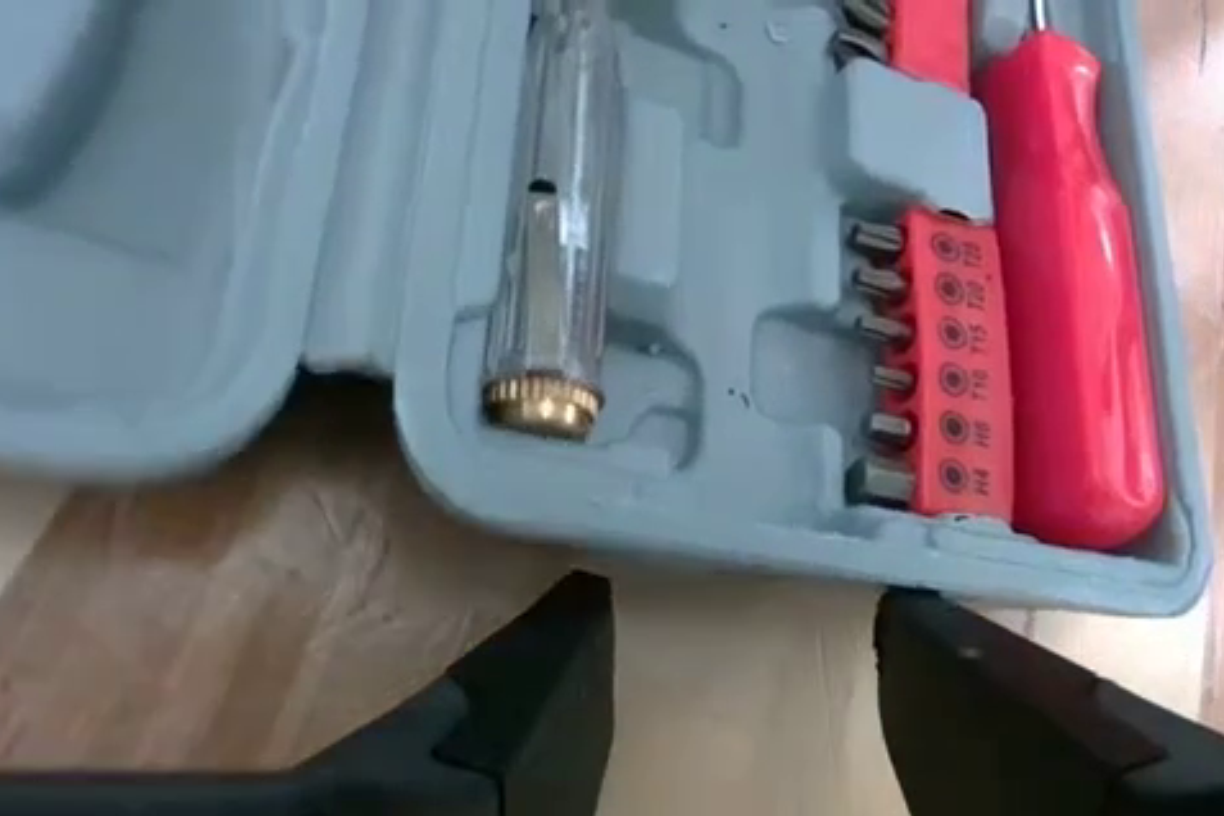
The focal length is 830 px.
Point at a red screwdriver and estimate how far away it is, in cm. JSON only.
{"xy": [1089, 470], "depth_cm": 11.1}
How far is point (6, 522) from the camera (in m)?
0.08
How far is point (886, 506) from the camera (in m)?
0.11
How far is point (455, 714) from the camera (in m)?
0.07
